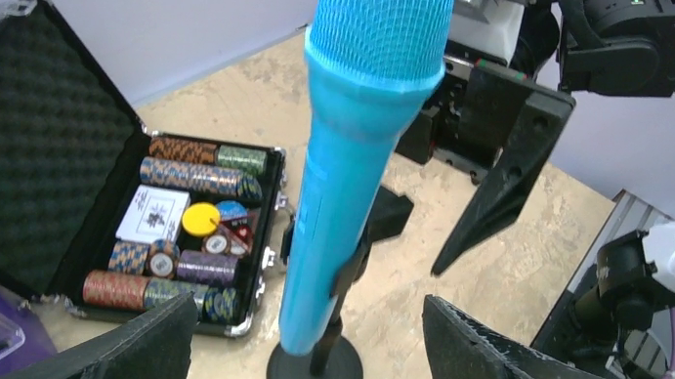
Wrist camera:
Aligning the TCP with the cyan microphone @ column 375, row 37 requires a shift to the right.
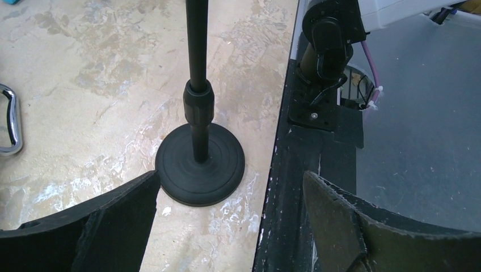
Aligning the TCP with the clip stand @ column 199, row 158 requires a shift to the left.
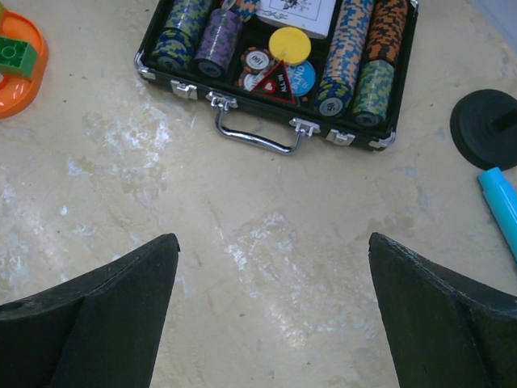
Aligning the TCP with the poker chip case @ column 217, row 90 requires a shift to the left.
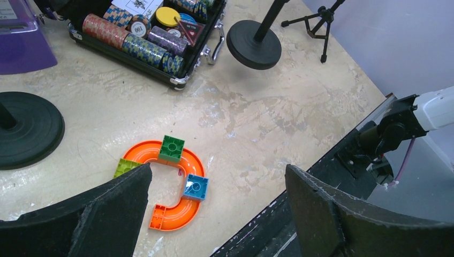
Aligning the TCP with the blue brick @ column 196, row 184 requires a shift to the left.
